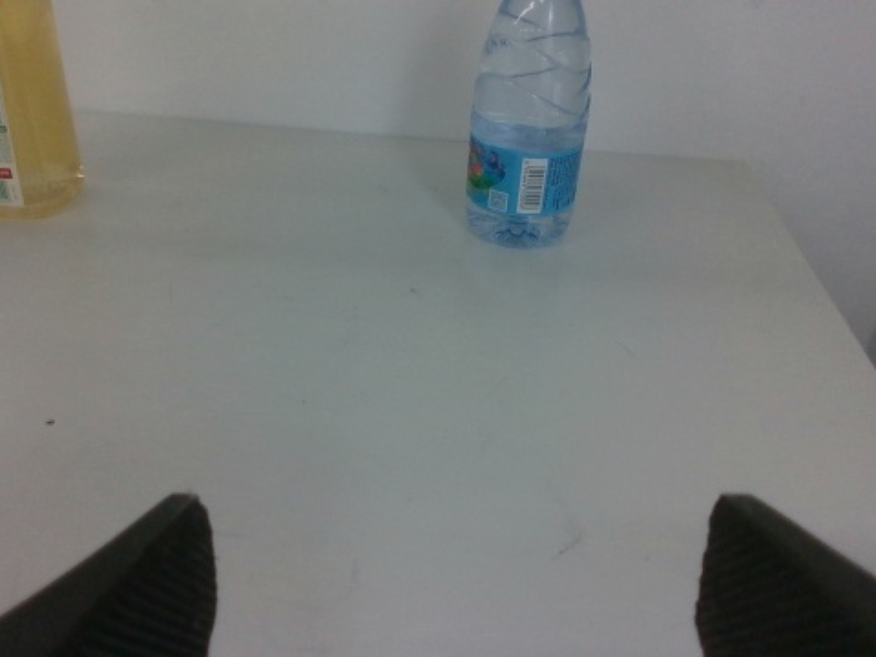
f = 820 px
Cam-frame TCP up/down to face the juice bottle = up
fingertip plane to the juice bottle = 349 millimetres
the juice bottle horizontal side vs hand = left
